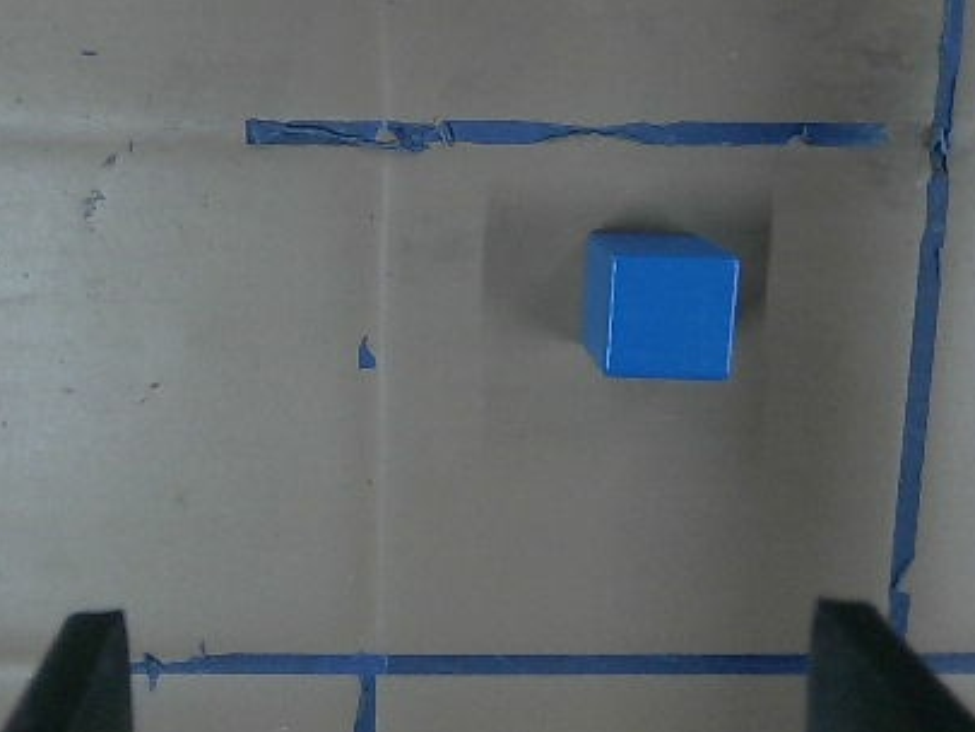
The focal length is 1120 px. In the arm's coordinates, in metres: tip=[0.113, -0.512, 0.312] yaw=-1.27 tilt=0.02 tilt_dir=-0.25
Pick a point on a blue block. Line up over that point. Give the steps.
Blue block: at (660, 294)
Where the gripper would land: (404, 293)
Offset right in the image ≈ 0.095 m
Offset up in the image ≈ 0.006 m
Image right, in the arm's axes = (cos(yaw), sin(yaw)) = (cos(-1.27), sin(-1.27)) = (0.296, -0.955)
Image up, in the arm's axes = (-sin(yaw), cos(yaw)) = (0.955, 0.296)
Move = offset right × image right + offset up × image up = 0.095 × (0.296, -0.955) + 0.006 × (0.955, 0.296) = (0.034, -0.089) m
New position = tip + move = (0.113, -0.512) + (0.034, -0.089) = (0.147, -0.601) m
Distance to move = √(0.034² + (-0.089)²) = 0.095 m
Lined up before the move (within 0.02 m)? 0.095 ≥ 0.02, so no
